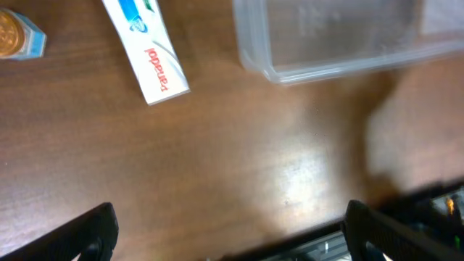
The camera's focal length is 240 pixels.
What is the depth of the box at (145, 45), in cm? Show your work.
Actual size ≈ 4.6 cm
Edges: (127, 53), (168, 36)
Size in pixels = √((168 - 127)² + (53 - 36)²) = 44 px
Distance from the camera = focal length × actual size / size in pixels = 240 × 4.6 / 44 = 25.1 cm
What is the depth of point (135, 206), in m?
0.32
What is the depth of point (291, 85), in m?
0.34
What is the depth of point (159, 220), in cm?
32.9
